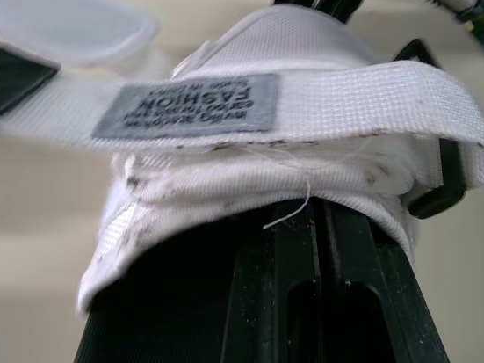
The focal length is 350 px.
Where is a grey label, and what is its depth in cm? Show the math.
Position in the image: (191, 108)
Edges: (102, 116), (277, 101)
Size in pixels = sqrt((277 - 102)^2 + (116 - 101)^2) = 176 px
True size: about 3.5 cm
Distance = focal length * true size / size in pixels = 350 * 3.5 / 176 = 7.0 cm
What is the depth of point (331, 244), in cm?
6.1
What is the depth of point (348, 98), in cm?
6.6
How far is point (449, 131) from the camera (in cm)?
6.1
